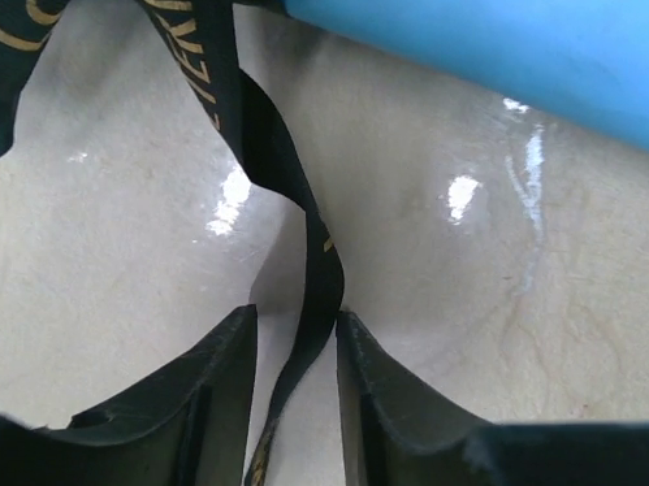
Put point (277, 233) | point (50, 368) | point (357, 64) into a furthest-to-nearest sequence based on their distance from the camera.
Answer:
1. point (50, 368)
2. point (277, 233)
3. point (357, 64)

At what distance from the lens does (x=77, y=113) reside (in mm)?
136

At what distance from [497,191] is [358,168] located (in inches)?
1.44

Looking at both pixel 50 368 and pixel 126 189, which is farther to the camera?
pixel 50 368

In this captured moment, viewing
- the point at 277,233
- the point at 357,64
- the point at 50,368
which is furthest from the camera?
the point at 50,368

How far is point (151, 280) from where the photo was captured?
6.07 inches

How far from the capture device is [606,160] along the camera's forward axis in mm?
125

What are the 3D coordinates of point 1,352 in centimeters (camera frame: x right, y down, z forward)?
(-11.1, 3.8, 17.3)

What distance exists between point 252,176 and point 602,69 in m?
0.084

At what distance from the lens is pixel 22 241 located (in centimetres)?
15.4

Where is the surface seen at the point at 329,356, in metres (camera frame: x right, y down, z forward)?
(0.001, 0.023, 0.104)

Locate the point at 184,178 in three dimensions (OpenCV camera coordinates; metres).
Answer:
(-0.039, -0.018, 0.140)

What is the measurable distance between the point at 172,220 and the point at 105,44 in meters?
0.049

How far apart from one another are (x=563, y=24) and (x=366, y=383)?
0.069 m

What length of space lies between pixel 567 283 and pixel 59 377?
0.166 m

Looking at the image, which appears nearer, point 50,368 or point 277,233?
point 277,233

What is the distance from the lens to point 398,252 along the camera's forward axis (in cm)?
14.1

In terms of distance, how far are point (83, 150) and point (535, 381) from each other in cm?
14.7

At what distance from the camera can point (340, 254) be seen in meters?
0.144

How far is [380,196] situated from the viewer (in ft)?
0.444

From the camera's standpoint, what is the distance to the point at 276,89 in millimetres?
128

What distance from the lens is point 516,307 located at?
0.144 metres
